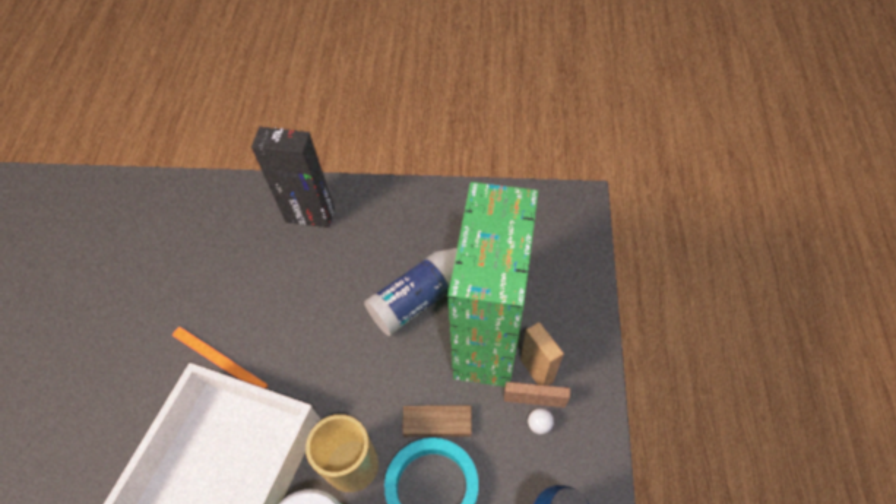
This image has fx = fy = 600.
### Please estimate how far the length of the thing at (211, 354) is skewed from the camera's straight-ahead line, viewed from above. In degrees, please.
Roughly 54°.

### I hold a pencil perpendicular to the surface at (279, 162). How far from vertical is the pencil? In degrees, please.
Roughly 90°.

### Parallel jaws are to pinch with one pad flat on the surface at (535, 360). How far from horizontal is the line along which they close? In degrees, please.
Roughly 0°.

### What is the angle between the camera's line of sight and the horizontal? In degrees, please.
Roughly 57°.

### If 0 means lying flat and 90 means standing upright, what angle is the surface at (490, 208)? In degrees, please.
Roughly 0°.

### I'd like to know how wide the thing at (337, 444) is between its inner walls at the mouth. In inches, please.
Roughly 2 inches.

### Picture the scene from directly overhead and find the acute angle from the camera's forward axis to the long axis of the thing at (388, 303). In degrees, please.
Roughly 53°.

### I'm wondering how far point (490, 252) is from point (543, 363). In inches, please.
Roughly 6 inches.

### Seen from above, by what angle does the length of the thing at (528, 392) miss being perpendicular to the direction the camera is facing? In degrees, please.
Roughly 7°.

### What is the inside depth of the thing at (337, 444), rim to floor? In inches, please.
Roughly 3 inches.

